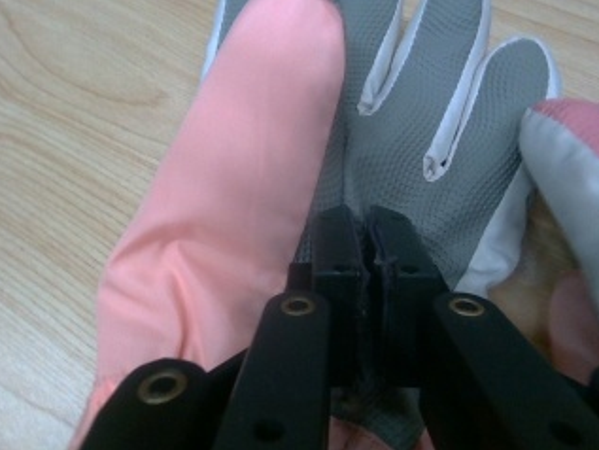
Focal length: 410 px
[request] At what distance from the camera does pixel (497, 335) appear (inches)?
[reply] I'd say 2.4 in.
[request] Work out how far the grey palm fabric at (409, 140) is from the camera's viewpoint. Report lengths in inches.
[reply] Around 4.6 in.
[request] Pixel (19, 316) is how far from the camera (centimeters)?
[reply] Looks like 12.6 cm.
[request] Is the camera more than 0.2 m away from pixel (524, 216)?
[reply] nope
